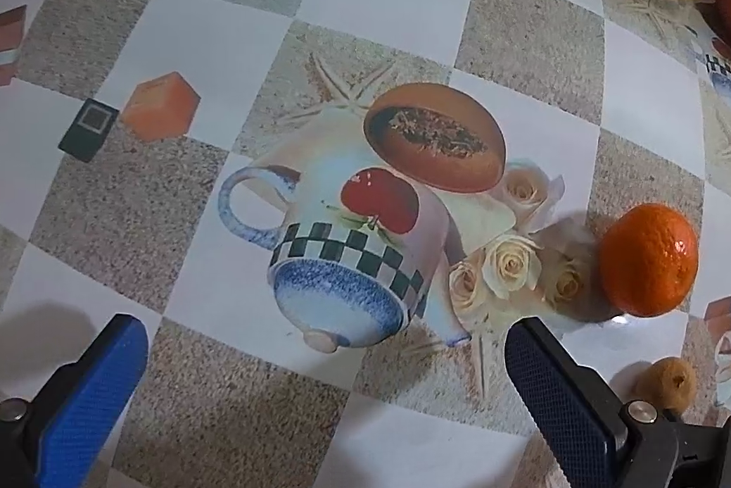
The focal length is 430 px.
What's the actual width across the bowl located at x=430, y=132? 2.1 inches
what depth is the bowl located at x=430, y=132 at 6.0 inches
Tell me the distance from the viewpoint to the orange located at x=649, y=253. 4.2 inches
